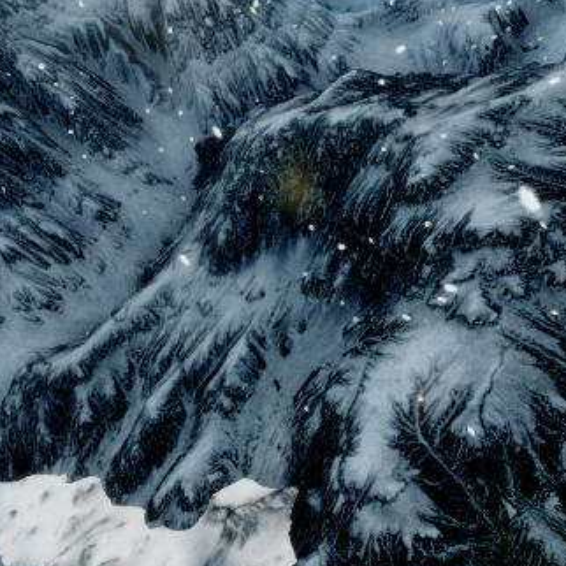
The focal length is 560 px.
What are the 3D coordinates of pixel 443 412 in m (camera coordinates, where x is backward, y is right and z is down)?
(-5.10, 1.52, 1.20)

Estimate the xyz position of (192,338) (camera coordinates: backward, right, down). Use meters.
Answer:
(-10.31, -1.54, 0.98)

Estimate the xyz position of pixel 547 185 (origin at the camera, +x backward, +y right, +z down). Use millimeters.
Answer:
(-6178, 3082, -1132)

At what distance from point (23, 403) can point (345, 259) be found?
774cm

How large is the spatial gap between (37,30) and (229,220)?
12.1 m

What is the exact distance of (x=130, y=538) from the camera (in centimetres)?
804

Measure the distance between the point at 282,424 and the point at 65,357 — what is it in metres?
6.56

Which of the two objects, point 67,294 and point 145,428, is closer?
point 145,428

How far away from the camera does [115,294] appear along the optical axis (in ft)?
48.6

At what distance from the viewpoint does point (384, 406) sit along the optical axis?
5.54 meters

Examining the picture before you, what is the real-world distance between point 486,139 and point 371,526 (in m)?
4.98

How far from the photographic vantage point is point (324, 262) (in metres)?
8.76

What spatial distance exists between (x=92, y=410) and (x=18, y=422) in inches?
83.2

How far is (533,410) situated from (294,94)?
45.1 ft

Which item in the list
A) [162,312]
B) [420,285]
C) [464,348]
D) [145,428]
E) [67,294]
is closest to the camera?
[464,348]

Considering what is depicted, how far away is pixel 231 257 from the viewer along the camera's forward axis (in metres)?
10.8

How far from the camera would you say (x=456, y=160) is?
7127 millimetres

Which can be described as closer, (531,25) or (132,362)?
(132,362)

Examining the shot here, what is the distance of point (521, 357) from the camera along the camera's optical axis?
497 centimetres

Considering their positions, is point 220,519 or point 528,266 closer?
point 528,266

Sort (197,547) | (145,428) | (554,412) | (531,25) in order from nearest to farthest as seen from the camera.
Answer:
(554,412) < (197,547) < (145,428) < (531,25)

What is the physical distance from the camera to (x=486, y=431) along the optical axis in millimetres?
4694

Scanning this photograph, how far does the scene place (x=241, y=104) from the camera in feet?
54.8
